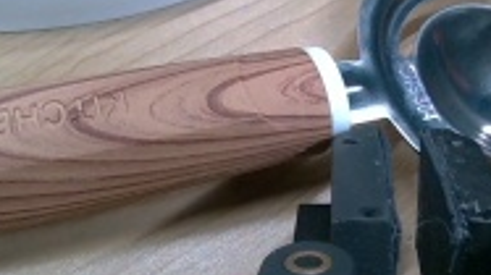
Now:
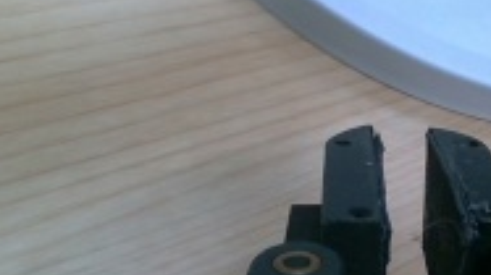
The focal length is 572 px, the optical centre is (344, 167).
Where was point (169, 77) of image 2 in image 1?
out of view
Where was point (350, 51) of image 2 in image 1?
out of view
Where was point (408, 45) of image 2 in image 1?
out of view
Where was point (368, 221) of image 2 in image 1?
on the gripper
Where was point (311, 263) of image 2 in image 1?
on the gripper
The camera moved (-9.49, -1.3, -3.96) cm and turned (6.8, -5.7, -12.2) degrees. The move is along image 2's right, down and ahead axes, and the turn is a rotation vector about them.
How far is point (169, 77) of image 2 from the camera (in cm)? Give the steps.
Match in image 1: out of view, so can't triangulate
Estimated depth ≈ 12.6 cm
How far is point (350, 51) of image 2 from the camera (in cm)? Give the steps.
Match in image 1: out of view, so can't triangulate
Estimated depth ≈ 14.0 cm
